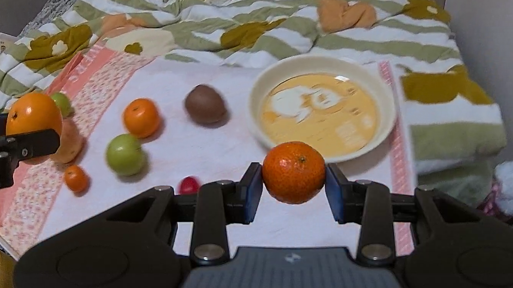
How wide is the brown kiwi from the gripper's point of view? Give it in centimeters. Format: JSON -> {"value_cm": 5.6}
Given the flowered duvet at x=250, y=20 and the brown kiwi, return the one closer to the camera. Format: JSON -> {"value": "brown kiwi"}
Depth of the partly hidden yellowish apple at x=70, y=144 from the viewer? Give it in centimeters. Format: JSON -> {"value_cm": 32.2}
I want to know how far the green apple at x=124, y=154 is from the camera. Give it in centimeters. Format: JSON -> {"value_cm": 30.5}
